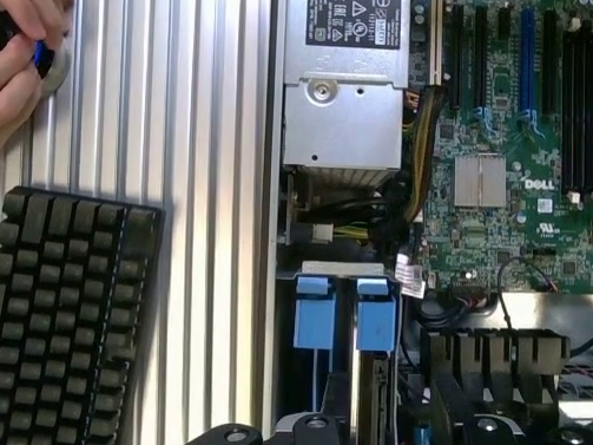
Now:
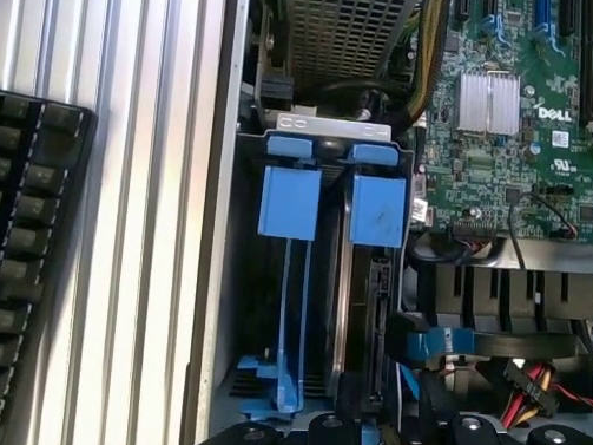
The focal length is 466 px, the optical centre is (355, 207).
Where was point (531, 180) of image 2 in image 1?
[519, 242]
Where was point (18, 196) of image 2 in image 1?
[113, 281]
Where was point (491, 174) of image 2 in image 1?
[484, 240]
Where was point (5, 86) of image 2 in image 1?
[94, 192]
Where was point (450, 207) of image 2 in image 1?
[450, 270]
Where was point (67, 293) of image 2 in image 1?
[152, 349]
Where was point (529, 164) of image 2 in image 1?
[518, 229]
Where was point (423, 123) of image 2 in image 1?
[420, 215]
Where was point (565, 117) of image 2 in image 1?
[548, 186]
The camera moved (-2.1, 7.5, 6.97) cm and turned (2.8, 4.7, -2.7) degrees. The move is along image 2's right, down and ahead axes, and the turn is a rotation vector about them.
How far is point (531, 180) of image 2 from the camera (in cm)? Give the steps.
Same point in image 1: (519, 242)
Lens distortion: small
With the camera's turn undone = (519, 242) rotated by (-2.8, -4.7, 2.7) degrees = (476, 271)
Disparity in y = 271 - 180 = 91 px
Pixels from centre = 271 - 207 = 64 px
Depth = (focal length * move down - pixels from centre * move ahead) / disparity = (466 * 7.5 - 64 * 6.97) / 91 = (3495 - 446.08) / 91 = 3048.92 / 91 = 33.5 cm
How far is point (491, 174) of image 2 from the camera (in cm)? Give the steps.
Same point in image 1: (484, 240)
Lens distortion: small
With the camera's turn undone = (484, 240) rotated by (-2.8, -4.7, 2.7) degrees = (442, 267)
Disparity in y = 267 - 174 = 93 px
Pixels from centre = 267 - 207 = 60 px
Depth = (focal length * move down - pixels from centre * move ahead) / disparity = (466 * 7.5 - 60 * 6.97) / 93 = (3495 - 418.2) / 93 = 3076.8 / 93 = 33.1 cm
